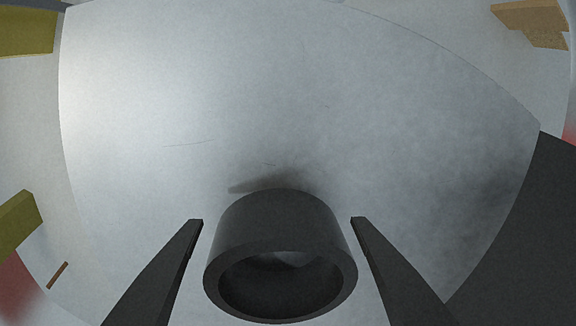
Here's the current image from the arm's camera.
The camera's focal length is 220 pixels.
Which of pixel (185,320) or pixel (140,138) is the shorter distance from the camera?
pixel (140,138)
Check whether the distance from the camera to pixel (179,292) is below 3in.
No.
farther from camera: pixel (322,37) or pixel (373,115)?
pixel (373,115)
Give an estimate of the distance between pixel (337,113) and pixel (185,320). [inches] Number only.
11.7
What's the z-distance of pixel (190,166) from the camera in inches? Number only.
5.1
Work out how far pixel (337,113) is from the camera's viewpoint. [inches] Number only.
4.9
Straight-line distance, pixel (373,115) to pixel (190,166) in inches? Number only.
4.8
